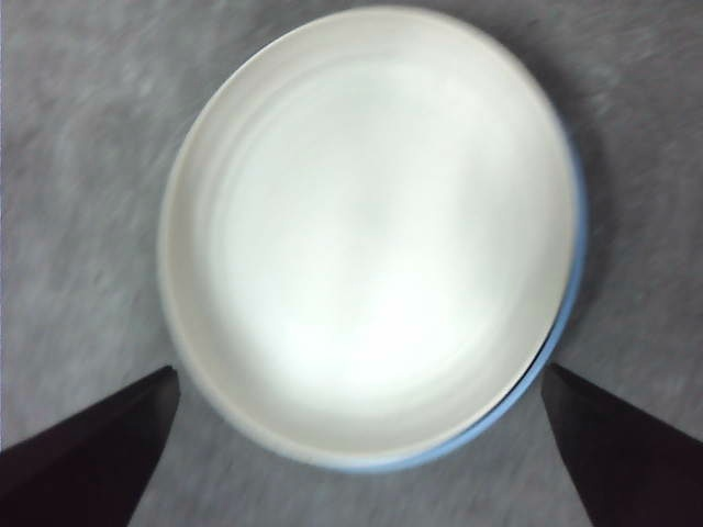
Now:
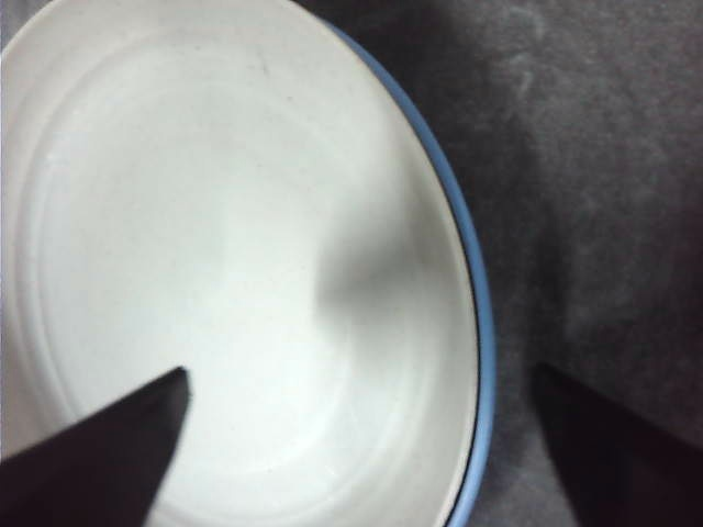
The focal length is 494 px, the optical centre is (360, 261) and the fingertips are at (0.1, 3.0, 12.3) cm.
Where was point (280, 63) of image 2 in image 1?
[456, 79]
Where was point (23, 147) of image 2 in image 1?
[243, 112]
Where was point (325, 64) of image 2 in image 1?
[493, 81]
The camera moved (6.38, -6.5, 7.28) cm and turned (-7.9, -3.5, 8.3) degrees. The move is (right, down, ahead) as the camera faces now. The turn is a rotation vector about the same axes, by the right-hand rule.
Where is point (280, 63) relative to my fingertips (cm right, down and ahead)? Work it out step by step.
Match in image 1: (456, 79)
Lens distortion: small
With the camera's turn undone = (456, 79) rotated by (7.9, 3.5, -8.3) degrees = (460, -21)
Parallax in x = 460 - 280 = 180 px
Pixels from centre = 460 - 360 = 100 px
Depth = (focal length * move right - pixels from centre * move ahead) / parallax = (494 * 6.38 - 100 * 7.28) / 180 = (3151.72 - 728) / 180 = 2423.72 / 180 = 13.5 cm
Right of the camera = (x - centre x) * depth / focal length = (280 - 360) * 13.5 / 494 = -2.2 cm
Down from the camera = (y - centre y) * depth / focal length = (63 - 261) * 13.5 / 494 = -5.4 cm
Offset = (right, down, depth) - fingertips = (-2.2, -5.4, 13.5) - (0.1, 3.0, 12.3) = (-2.3, -8.4, 1.2) cm
Would closing now pinch that exact spot? no
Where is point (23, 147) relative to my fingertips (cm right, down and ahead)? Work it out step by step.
Match in image 1: (243, 112)
Lens distortion: small
With the camera's turn undone = (243, 112) rotated by (7.9, 3.5, -8.3) degrees = (243, 54)
Parallax in x = 243 - 23 = 220 px
Pixels from centre = 243 - 360 = -117 px
Depth = (focal length * move right - pixels from centre * move ahead) / parallax = (494 * 6.38 - (-117) * 7.28) / 220 = (3151.72 - (-851.76)) / 220 = 4003.48 / 220 = 18.2 cm
Right of the camera = (x - centre x) * depth / focal length = (23 - 360) * 18.2 / 494 = -12.4 cm
Down from the camera = (y - centre y) * depth / focal length = (147 - 261) * 18.2 / 494 = -4.2 cm
Offset = (right, down, depth) - fingertips = (-12.4, -4.2, 18.2) - (0.1, 3.0, 12.3) = (-12.5, -7.2, 5.9) cm
Would closing now pinch that exact spot? no
